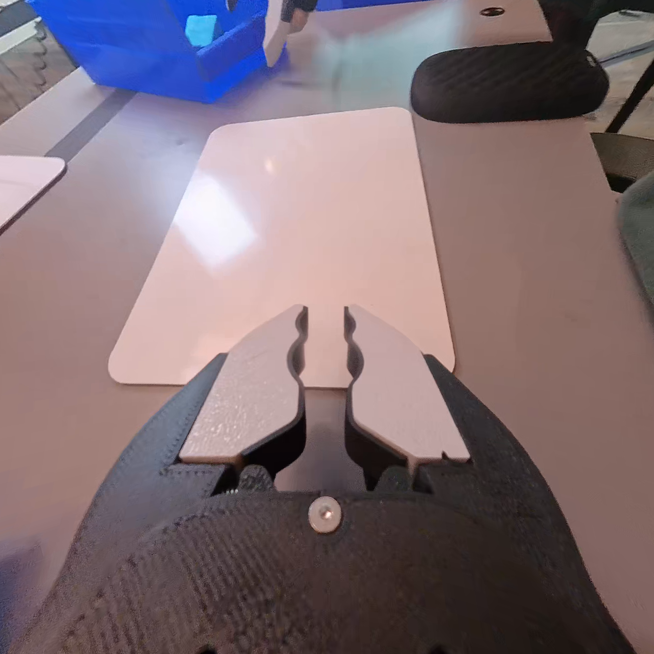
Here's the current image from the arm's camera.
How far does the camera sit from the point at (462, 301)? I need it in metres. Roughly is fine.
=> 0.19
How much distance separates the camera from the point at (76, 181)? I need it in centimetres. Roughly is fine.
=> 31
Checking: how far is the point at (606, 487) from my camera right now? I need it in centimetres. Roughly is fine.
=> 13
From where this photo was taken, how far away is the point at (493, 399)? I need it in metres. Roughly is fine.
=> 0.15
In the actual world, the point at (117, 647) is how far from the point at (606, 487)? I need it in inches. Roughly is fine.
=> 7
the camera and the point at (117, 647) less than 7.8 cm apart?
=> Yep
